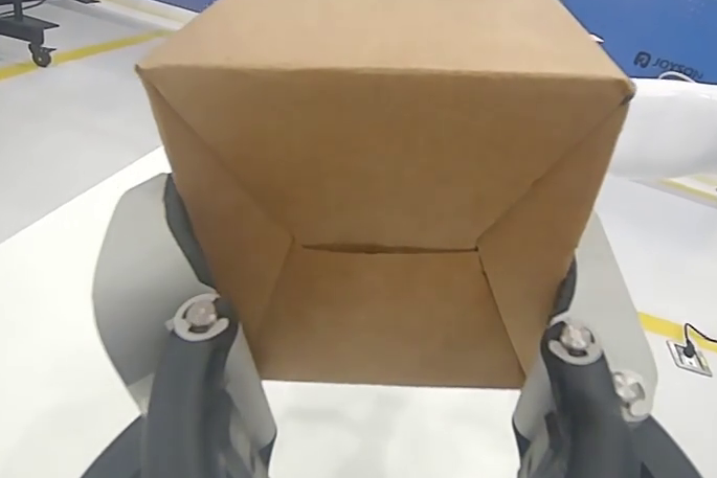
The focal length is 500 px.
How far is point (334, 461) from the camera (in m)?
0.34
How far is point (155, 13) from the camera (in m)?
3.24
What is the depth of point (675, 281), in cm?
203.0
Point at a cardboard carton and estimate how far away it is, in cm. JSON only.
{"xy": [388, 152], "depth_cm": 9.1}
